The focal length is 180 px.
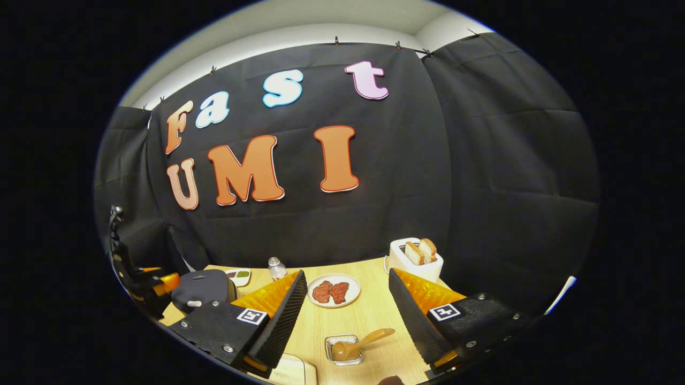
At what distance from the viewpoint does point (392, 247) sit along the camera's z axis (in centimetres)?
54.8

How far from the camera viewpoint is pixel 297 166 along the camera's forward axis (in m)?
0.66

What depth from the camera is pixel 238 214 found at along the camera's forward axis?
0.67 m

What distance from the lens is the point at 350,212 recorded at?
0.73 metres

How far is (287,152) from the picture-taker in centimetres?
64.3

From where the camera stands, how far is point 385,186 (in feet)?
2.38

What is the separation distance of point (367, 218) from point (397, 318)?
1.606ft

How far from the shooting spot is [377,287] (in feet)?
1.72

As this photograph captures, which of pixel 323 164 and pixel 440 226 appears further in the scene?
pixel 440 226

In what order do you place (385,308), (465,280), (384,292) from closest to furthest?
(385,308) < (384,292) < (465,280)

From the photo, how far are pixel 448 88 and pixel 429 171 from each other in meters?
0.53

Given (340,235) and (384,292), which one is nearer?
(384,292)

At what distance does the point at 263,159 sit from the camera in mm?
631

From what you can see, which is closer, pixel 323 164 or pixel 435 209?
pixel 323 164

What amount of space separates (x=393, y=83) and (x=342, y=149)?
47.3 cm

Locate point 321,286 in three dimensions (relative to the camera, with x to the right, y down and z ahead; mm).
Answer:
(-85, 377, 550)

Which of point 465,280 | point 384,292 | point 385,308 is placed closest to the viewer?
point 385,308

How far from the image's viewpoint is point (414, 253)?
44.4 centimetres

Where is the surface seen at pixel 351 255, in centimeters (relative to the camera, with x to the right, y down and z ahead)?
(3.3, 32.4, 78.2)

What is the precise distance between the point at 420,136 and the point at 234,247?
1100 mm

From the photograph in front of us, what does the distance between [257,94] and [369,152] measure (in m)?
0.60

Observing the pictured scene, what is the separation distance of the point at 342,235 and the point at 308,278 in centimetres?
26.8

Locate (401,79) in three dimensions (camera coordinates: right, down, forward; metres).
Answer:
(0.282, -0.653, 0.618)
